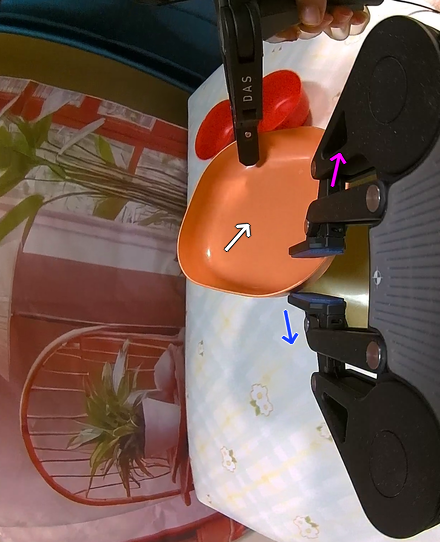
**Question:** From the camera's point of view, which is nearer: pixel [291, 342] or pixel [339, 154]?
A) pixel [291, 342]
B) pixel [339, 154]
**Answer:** B

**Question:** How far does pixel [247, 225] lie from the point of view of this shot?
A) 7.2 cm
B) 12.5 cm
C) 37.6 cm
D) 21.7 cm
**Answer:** D

